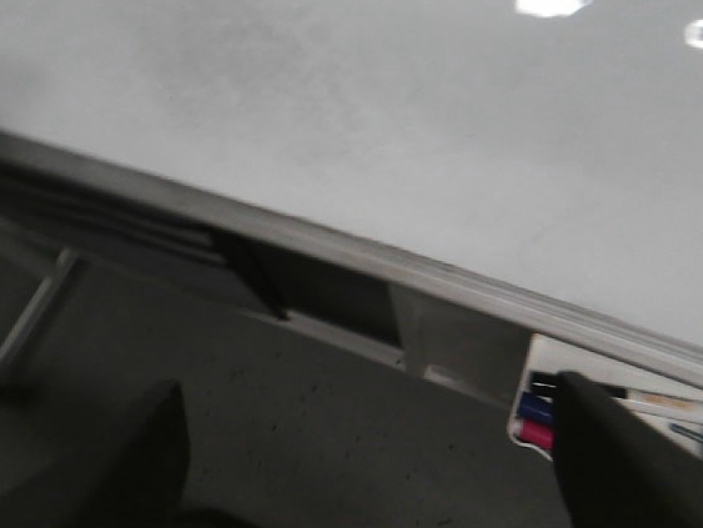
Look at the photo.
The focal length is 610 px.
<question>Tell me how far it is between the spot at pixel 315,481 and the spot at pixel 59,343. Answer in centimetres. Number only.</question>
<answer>61.8</answer>
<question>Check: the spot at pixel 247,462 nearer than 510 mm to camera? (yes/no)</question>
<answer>no</answer>
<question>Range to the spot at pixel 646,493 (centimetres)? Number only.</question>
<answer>8.0</answer>
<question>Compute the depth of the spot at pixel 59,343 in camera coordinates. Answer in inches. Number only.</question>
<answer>51.2</answer>
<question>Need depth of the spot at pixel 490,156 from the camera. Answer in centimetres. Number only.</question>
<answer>27.1</answer>
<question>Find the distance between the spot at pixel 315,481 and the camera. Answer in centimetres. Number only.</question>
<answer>110.0</answer>
